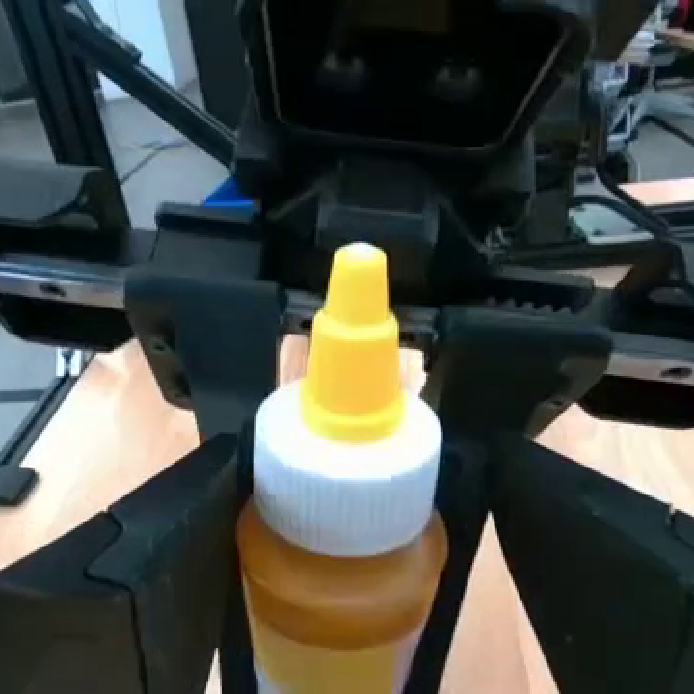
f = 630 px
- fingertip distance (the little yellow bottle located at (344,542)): 22 millimetres.
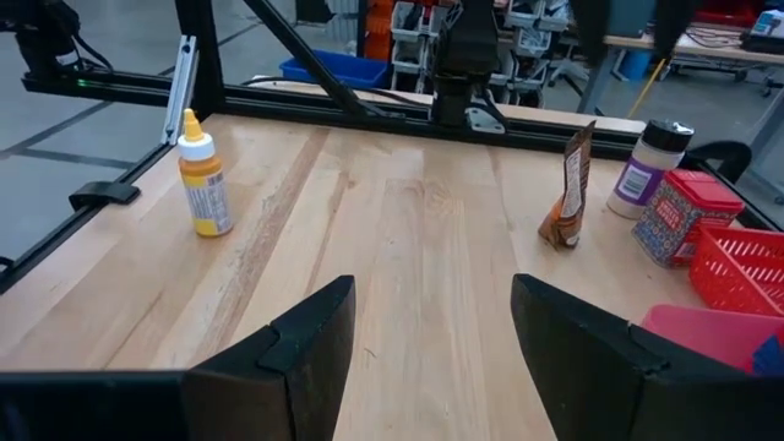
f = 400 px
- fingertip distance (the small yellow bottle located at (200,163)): 292 millimetres.
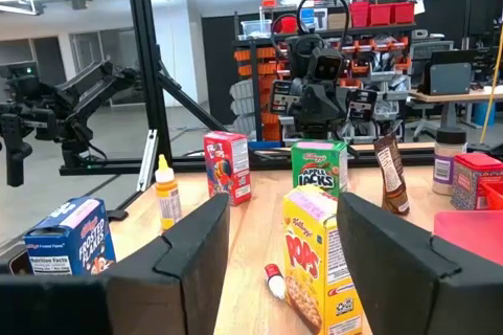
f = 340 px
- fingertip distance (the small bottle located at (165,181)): 430 millimetres.
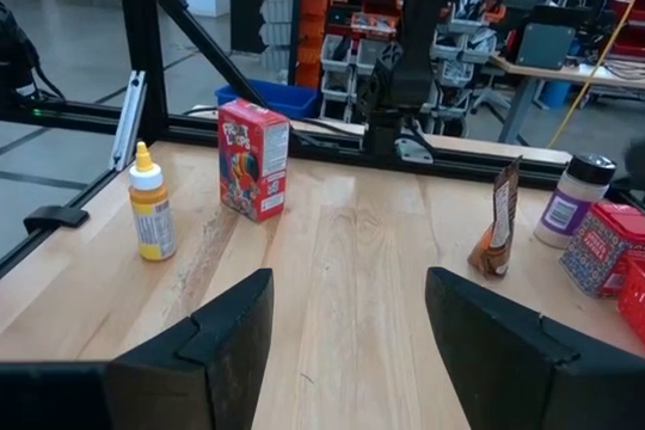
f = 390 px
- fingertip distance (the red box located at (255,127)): 320 millimetres.
